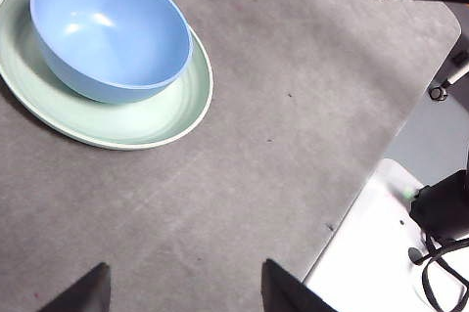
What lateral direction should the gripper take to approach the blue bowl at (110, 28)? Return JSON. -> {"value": "left"}
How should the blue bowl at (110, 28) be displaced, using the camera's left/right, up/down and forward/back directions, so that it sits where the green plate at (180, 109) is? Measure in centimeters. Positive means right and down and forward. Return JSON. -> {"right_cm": 7.0, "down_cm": 8.1, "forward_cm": -1.3}
